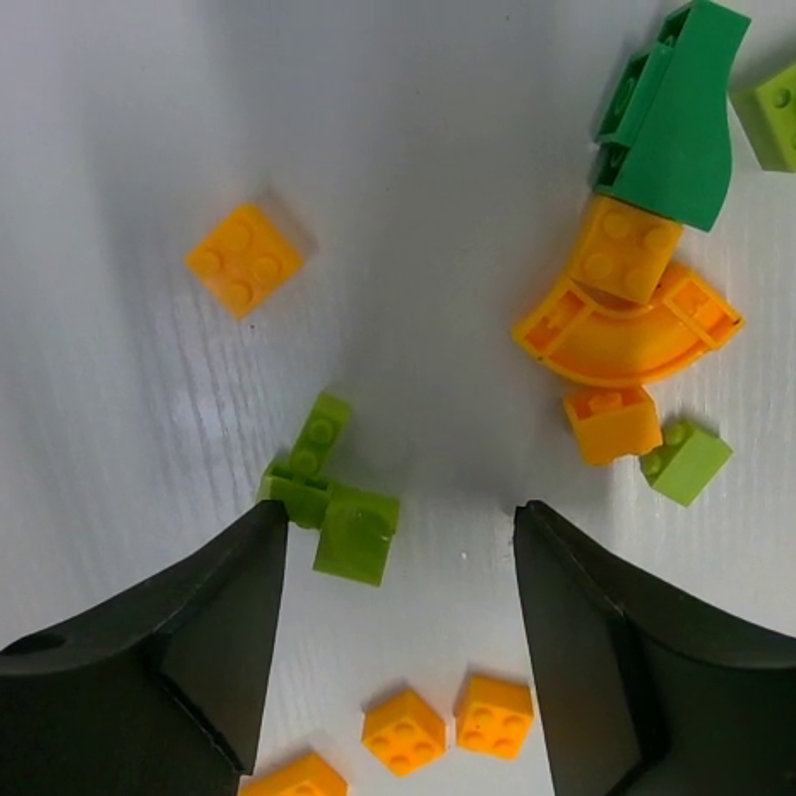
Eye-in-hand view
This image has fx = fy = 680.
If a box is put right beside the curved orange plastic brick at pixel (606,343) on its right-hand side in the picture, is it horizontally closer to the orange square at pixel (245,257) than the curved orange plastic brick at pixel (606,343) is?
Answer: no
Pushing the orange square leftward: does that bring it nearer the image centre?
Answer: no
